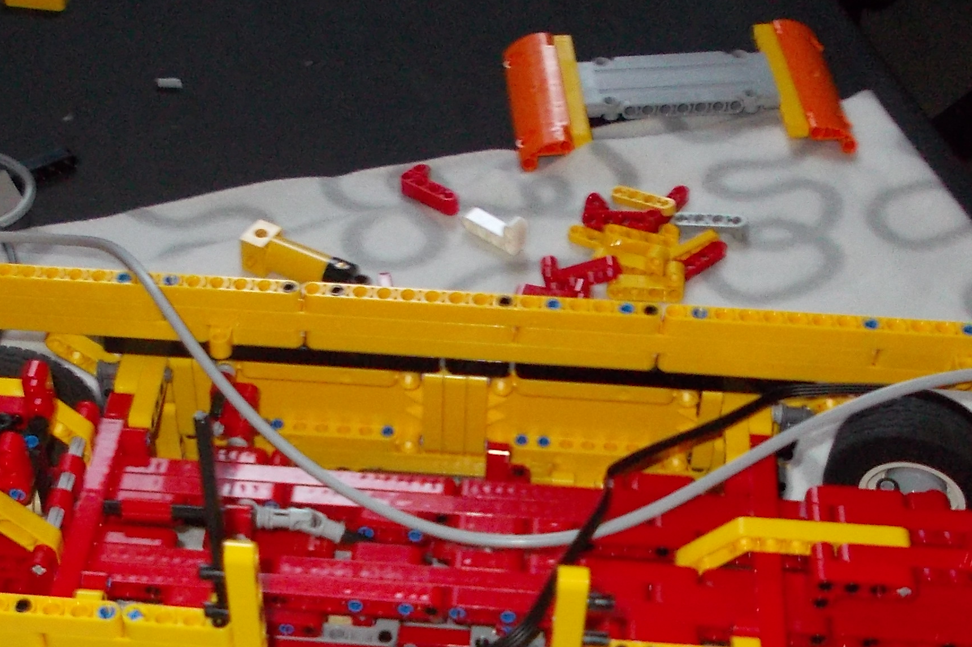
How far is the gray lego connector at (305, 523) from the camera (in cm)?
54.1
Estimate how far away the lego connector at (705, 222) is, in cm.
73.0
